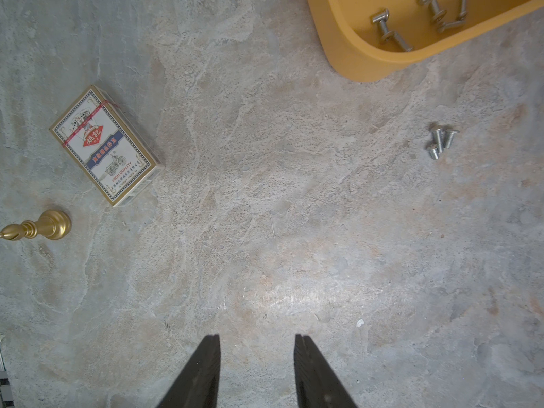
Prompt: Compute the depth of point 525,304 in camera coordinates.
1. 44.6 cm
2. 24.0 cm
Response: 2

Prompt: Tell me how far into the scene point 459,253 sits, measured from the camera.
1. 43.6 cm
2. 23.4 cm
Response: 2

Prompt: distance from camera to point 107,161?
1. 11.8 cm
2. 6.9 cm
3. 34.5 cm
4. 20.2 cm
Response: 4

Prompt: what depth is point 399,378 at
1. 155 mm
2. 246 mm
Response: 2

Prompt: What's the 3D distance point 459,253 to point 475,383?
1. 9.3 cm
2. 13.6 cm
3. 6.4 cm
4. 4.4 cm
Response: 2

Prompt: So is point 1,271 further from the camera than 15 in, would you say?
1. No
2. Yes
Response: 1

